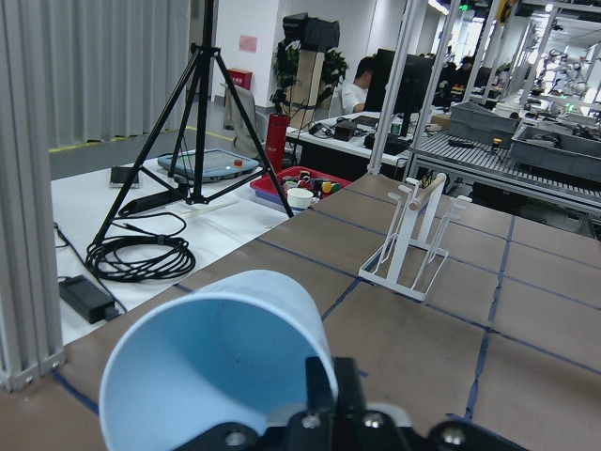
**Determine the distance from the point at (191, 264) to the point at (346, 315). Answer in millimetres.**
About 369 mm.

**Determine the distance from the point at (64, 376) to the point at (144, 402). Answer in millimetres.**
About 429 mm.

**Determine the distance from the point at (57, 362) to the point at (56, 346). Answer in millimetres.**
About 21 mm.

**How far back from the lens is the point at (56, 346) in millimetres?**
About 503 mm.

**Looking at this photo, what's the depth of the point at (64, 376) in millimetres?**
About 507 mm.

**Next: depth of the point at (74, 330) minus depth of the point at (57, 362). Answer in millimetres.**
About 182 mm.

